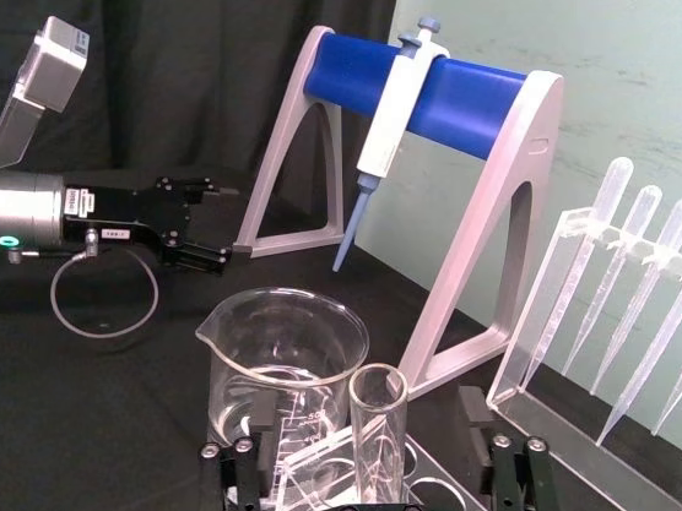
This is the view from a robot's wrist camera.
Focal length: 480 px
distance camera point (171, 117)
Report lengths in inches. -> Looks like 32.2 inches.
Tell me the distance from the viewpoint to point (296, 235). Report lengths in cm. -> Point (296, 235) sits about 65.8 centimetres away.
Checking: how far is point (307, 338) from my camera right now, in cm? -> Estimated at 33.0 centimetres.
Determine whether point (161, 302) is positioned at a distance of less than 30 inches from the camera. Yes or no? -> yes
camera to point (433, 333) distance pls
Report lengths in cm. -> Around 40.1 centimetres.
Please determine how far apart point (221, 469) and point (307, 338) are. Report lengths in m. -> About 0.198 metres.
